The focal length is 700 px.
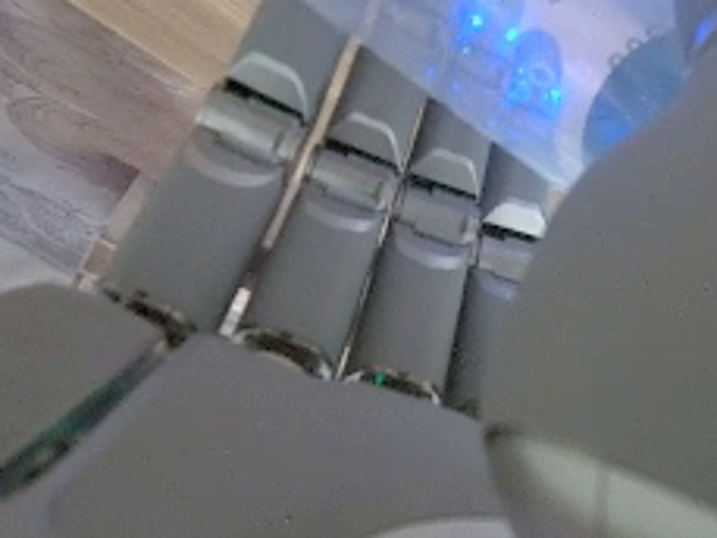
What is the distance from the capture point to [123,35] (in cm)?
50.2

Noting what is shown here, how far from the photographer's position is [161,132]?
497mm

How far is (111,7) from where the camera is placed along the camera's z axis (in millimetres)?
459

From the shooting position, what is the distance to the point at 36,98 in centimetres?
48.7

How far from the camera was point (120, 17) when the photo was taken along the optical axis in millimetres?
468

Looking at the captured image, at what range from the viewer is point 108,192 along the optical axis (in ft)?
1.619
